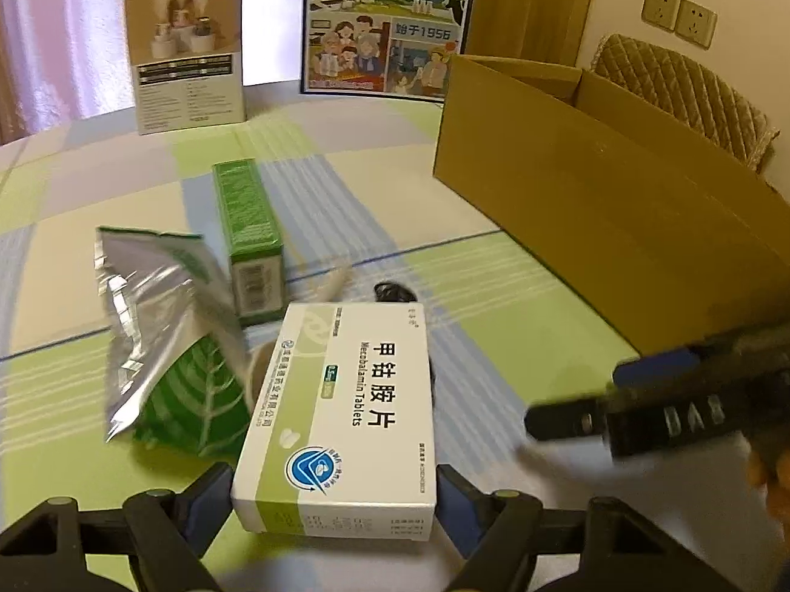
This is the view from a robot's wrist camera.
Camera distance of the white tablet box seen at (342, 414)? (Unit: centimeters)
Somewhere near 15.7cm.
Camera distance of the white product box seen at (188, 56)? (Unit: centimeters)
Somewhere near 40.0cm.
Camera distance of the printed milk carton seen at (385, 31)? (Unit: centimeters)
Somewhere near 48.6cm.
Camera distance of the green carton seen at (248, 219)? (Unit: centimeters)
Somewhere near 25.3cm.
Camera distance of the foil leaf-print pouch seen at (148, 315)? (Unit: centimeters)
Somewhere near 22.4cm.
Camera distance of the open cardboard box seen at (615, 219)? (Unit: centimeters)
Somewhere near 25.3cm.
